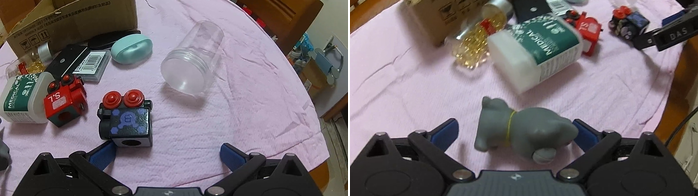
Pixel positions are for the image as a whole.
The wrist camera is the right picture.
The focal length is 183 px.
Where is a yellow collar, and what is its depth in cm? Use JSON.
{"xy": [509, 124], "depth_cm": 12.4}
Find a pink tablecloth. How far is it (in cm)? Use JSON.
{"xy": [395, 84], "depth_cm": 20.2}
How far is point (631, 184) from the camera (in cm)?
4.6
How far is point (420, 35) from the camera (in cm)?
25.5
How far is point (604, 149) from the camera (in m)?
0.074
